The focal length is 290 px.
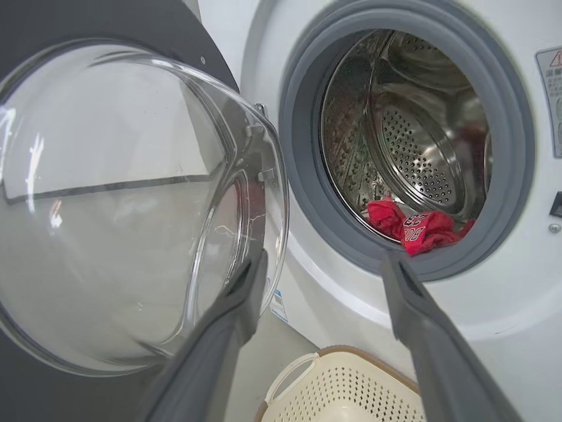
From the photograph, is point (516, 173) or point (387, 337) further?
point (387, 337)

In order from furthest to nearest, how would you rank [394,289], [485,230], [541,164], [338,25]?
[338,25]
[485,230]
[541,164]
[394,289]

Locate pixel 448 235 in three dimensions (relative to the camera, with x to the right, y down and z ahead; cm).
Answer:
(26.1, 3.7, 42.1)

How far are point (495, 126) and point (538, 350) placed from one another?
0.232m

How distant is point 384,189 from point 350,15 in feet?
1.640

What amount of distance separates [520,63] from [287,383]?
51.2 centimetres

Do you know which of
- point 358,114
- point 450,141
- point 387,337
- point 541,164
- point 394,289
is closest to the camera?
point 394,289

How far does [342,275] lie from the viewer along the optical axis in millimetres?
489

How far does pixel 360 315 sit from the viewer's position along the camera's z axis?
46.0cm

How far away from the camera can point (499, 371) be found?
0.293 meters

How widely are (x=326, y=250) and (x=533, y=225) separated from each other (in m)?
0.309

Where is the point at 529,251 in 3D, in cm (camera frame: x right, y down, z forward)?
(24.0, 3.8, 24.6)

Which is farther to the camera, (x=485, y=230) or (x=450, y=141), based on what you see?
(x=450, y=141)

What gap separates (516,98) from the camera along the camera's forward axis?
218 mm

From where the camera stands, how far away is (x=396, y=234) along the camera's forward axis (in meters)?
0.490

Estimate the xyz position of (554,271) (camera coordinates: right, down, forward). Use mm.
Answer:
(255, 55, 233)

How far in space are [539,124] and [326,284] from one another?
38.9 cm

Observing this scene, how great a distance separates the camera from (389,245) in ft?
1.526

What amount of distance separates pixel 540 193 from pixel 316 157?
0.341 metres

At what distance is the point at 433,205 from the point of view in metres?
0.697

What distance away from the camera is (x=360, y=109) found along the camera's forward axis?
0.731 metres

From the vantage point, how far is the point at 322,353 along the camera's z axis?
0.499 metres

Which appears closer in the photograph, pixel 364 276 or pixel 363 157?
pixel 364 276
